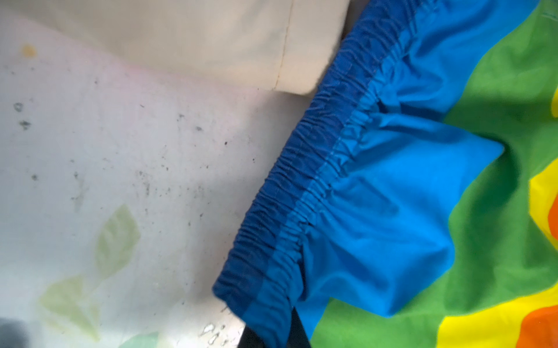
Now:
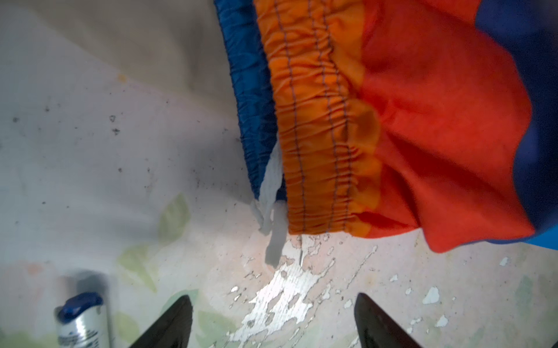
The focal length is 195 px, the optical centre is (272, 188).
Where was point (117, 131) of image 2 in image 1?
[26, 125]
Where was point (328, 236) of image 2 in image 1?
hidden
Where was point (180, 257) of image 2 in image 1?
[130, 292]
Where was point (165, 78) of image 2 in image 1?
[90, 50]
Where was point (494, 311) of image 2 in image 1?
out of view
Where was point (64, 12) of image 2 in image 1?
out of view
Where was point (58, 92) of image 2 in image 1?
out of view
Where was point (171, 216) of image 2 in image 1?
[112, 236]
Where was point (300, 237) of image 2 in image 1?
hidden
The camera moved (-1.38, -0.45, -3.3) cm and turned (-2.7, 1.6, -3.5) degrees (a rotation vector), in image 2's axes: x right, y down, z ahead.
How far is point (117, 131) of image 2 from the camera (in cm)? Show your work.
Same point in image 1: (26, 125)
Lens distortion: small
Corrected for the turn = (26, 125) rotated by (2.7, -1.6, 3.5) degrees = (11, 96)
Shift in x = 11 − 117 = -106 px
Pixels from centre = 11 − 272 = -261 px
Depth = (focal length × move right − pixels from centre × move ahead) / shift = (195 × (-1.38) − (-261) × (-3.3)) / (-106) = (-269.1 − 861.3) / (-106) = -1130.4 / (-106) = 10.7 cm
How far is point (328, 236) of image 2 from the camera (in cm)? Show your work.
Same point in image 1: hidden, so can't triangulate
Estimated depth ≈ 15.3 cm
